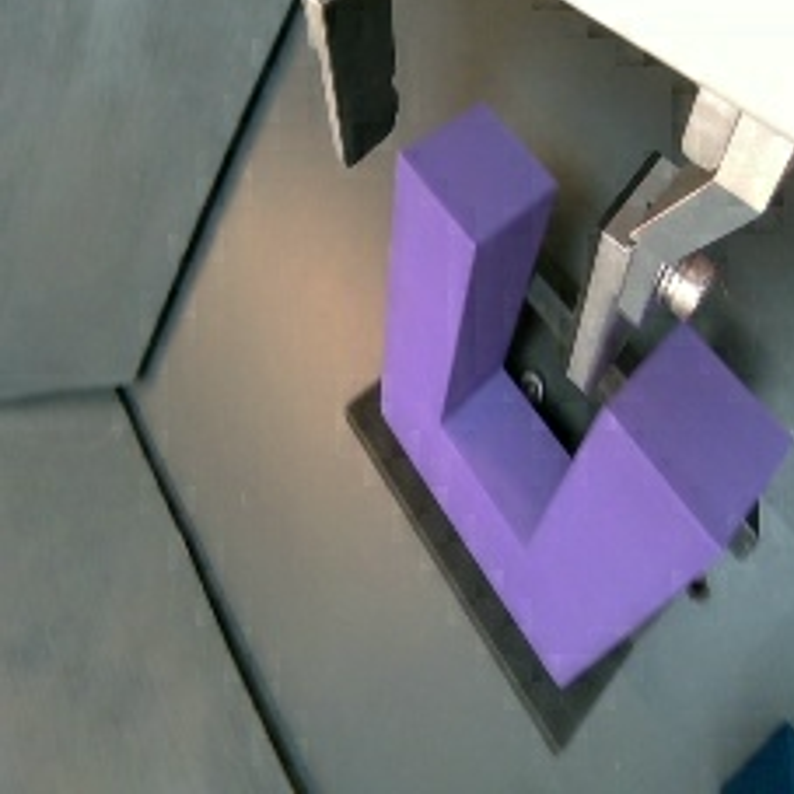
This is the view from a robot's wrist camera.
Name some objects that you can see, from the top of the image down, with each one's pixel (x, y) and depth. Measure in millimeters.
- purple U-shaped block: [582, 550], 138 mm
- black metal base plate: [554, 708], 179 mm

